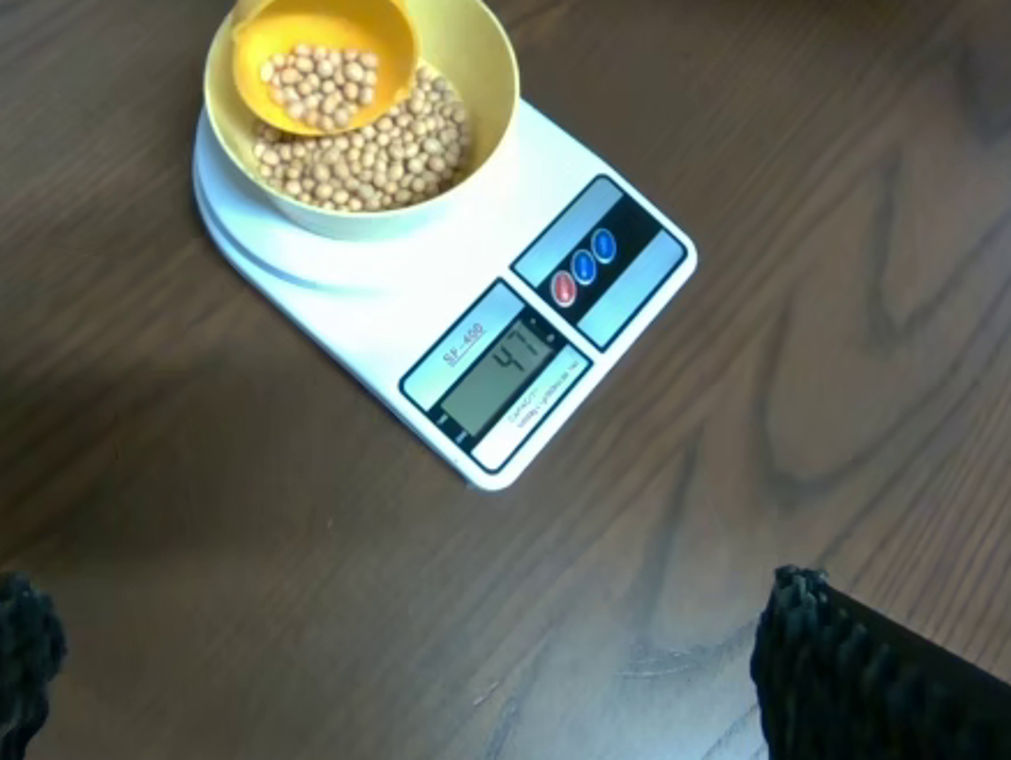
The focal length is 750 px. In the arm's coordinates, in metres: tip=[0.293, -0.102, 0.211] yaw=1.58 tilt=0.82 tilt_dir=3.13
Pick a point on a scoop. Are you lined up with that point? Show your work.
Scoop: pixel (324, 1)
Where the gripper would land if it went straight down: (398, 635)
Offset right in the picture ≈ -0.034 m
Offset up in the picture ≈ 0.235 m
Picture right, in the arm's axes = (cos(yaw), sin(yaw)) = (cos(1.58), sin(1.58)) = (-0.009, 1.000)
Picture up, in the arm's axes = (-sin(yaw), cos(yaw)) = (-1.000, -0.009)
Move = offset right × picture right + offset up × picture up = -0.034 × (-0.009, 1.000) + 0.235 × (-1.000, -0.009) = (-0.235, -0.036) m
New position = tip + move = (0.293, -0.102) + (-0.235, -0.036) = (0.058, -0.138) m
Length of the move = √((-0.235)² + (-0.036)²) = 0.238 m
Lined up (within 0.02 m)? 0.238 ≥ 0.02, so no
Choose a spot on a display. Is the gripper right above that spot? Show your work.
Display: pixel (513, 359)
Where the gripper would land if it went straight down: (398, 635)
Offset right in the picture ≈ 0.046 m
Offset up in the picture ≈ 0.111 m
Picture right, in the arm's axes = (cos(yaw), sin(yaw)) = (cos(1.58), sin(1.58)) = (-0.009, 1.000)
Picture up, in the arm's axes = (-sin(yaw), cos(yaw)) = (-1.000, -0.009)
Move = offset right × picture right + offset up × picture up = 0.046 × (-0.009, 1.000) + 0.111 × (-1.000, -0.009) = (-0.111, 0.045) m
New position = tip + move = (0.293, -0.102) + (-0.111, 0.045) = (0.182, -0.057) m
Length of the move = √((-0.111)² + 0.045²) = 0.120 m
Lined up (within 0.02 m)? 0.120 ≥ 0.02, so no
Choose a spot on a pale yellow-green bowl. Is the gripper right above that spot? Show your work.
Pale yellow-green bowl: pixel (462, 35)
Where the gripper would land if it went straight down: (398, 635)
Offset right in the picture ≈ 0.022 m
Offset up in the picture ≈ 0.233 m
Picture right, in the arm's axes = (cos(yaw), sin(yaw)) = (cos(1.58), sin(1.58)) = (-0.009, 1.000)
Picture up, in the arm's axes = (-sin(yaw), cos(yaw)) = (-1.000, -0.009)
Move = offset right × picture right + offset up × picture up = 0.022 × (-0.009, 1.000) + 0.233 × (-1.000, -0.009) = (-0.233, 0.020) m
New position = tip + move = (0.293, -0.102) + (-0.233, 0.020) = (0.060, -0.082) m
Length of the move = √((-0.233)² + 0.020²) = 0.234 m
Lined up (within 0.02 m)? 0.234 ≥ 0.02, so no
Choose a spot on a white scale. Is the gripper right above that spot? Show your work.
White scale: pixel (483, 313)
Where the gripper would land if it went straight down: (398, 635)
Offset right in the picture ≈ 0.034 m
Offset up in the picture ≈ 0.130 m
Picture right, in the arm's axes = (cos(yaw), sin(yaw)) = (cos(1.58), sin(1.58)) = (-0.009, 1.000)
Picture up, in the arm's axes = (-sin(yaw), cos(yaw)) = (-1.000, -0.009)
Move = offset right × picture right + offset up × picture up = 0.034 × (-0.009, 1.000) + 0.130 × (-1.000, -0.009) = (-0.130, 0.033) m
New position = tip + move = (0.293, -0.102) + (-0.130, 0.033) = (0.163, -0.069) m
Length of the move = √((-0.130)² + 0.033²) = 0.134 m
Lined up (within 0.02 m)? 0.134 ≥ 0.02, so no
